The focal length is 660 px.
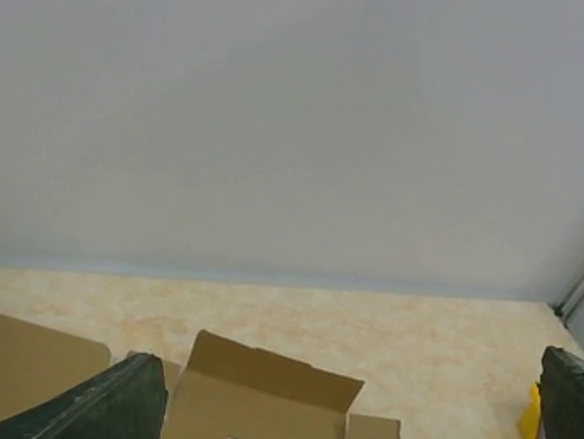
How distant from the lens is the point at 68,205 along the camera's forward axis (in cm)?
72.9

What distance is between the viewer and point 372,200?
2.772ft

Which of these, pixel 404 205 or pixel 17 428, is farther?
pixel 404 205

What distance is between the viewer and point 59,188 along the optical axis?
0.713 metres

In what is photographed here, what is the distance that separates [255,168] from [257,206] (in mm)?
56

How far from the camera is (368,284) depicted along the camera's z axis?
36.68 inches

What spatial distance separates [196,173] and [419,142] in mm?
271

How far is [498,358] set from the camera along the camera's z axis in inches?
34.98

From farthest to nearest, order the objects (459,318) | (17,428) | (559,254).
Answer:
(559,254)
(459,318)
(17,428)

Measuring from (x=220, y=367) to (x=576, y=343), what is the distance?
0.639 metres

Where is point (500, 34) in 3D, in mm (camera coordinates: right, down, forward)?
(235, -208, 746)

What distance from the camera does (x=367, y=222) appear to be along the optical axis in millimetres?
866

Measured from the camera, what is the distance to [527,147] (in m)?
0.865

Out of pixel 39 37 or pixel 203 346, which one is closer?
pixel 39 37

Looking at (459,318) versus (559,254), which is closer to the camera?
(459,318)

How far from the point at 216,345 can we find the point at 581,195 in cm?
60.5

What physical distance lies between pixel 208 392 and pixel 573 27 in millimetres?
586

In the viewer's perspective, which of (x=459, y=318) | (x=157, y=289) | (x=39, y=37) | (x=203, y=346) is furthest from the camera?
(x=459, y=318)

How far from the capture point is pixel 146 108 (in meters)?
0.687

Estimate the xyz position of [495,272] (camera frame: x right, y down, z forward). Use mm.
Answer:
(318, 83, 1007)

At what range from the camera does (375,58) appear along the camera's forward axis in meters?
0.723

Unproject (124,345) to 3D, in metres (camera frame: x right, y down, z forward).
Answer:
(-0.174, 0.131, 0.692)

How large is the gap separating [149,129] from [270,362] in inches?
10.60
